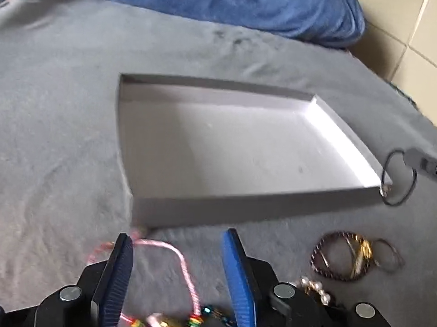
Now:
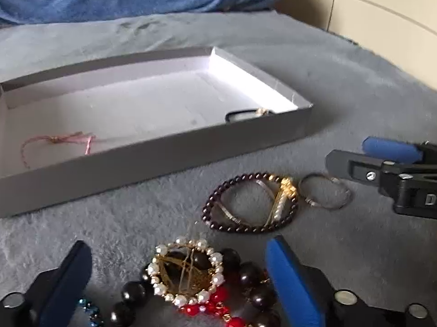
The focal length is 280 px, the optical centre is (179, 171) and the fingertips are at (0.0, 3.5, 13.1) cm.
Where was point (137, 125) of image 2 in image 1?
[256, 160]
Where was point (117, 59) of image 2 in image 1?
[233, 84]
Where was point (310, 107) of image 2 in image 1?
[391, 184]
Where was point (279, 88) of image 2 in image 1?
[369, 158]
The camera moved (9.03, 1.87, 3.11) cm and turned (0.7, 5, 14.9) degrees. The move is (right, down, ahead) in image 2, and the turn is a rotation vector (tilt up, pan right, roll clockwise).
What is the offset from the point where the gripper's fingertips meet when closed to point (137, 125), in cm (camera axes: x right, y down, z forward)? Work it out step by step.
In image 1: (256, 160)
Lens distortion: small
With the camera's turn undone = (256, 160) rotated by (-0.7, -5, -14.9) degrees = (226, 148)
Parallax in x = 226 - 137 = 89 px
Pixels from centre = 226 - 179 = 47 px
Depth = (focal length × move right - pixels from centre × move ahead) / parallax = (280 × 9.03 - 47 × 3.11) / 89 = (2528.4 - 146.17) / 89 = 2382.23 / 89 = 26.8 cm
Right of the camera = (x - centre x) × depth / focal length = (137 - 179) × 26.8 / 280 = -4.0 cm
Down from the camera = (y - centre y) × depth / focal length = (125 - 171) × 26.8 / 280 = -4.4 cm
From the fingertips = (right, down, depth) - fingertips = (-4.0, -4.4, 26.8) - (0.0, 3.5, 13.1) = (-4.0, -7.9, 13.7) cm
Between the fingers? no
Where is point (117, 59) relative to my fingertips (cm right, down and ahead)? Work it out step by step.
In image 1: (233, 84)
Lens distortion: too large to triangulate
Depth ≈ 32.0 cm
Right of the camera ≈ -7.7 cm
Down from the camera ≈ -13.9 cm
From the fingertips = (right, down, depth) - fingertips = (-7.7, -13.9, 32.0) - (0.0, 3.5, 13.1) = (-7.7, -17.4, 18.9) cm
Between the fingers? no
